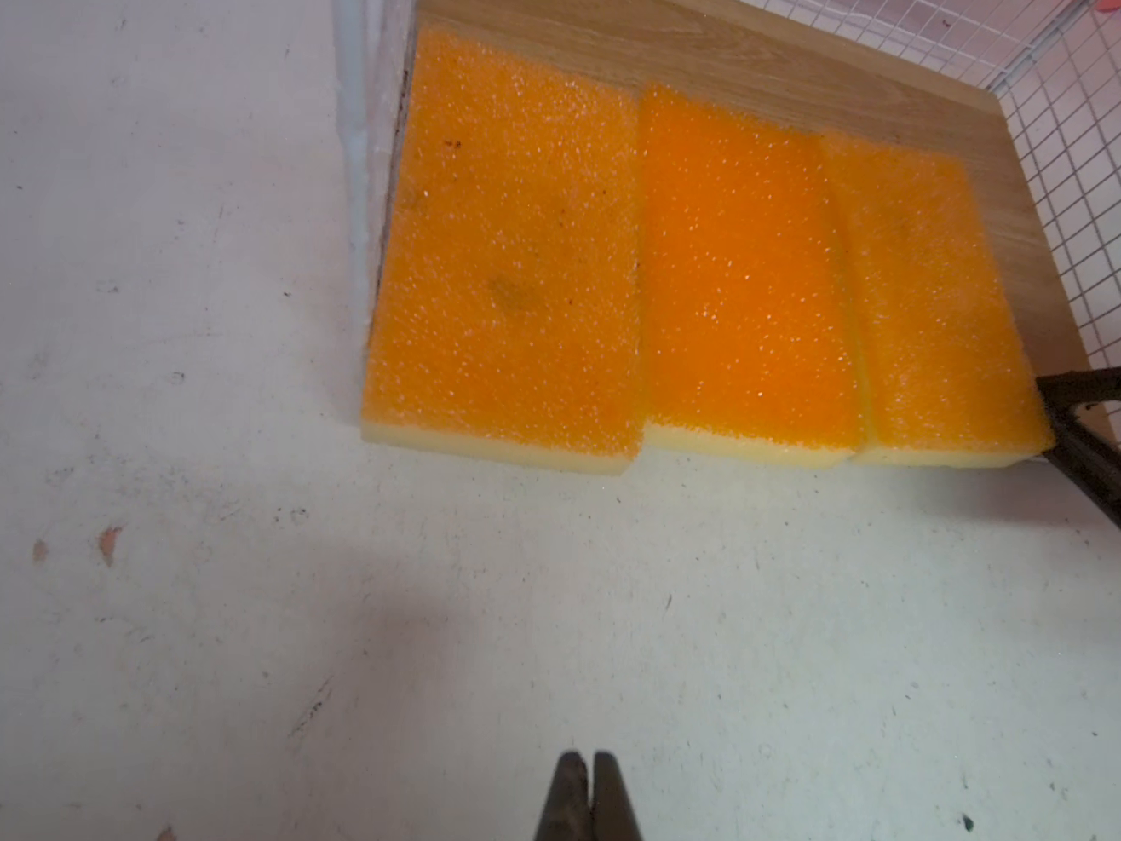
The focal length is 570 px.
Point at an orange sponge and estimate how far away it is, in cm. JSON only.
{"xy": [506, 315], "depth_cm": 14.7}
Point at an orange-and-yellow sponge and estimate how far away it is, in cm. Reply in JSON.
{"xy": [955, 404], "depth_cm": 18.8}
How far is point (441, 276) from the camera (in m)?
0.144
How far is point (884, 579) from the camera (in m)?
0.197
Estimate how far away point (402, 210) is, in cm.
14.5
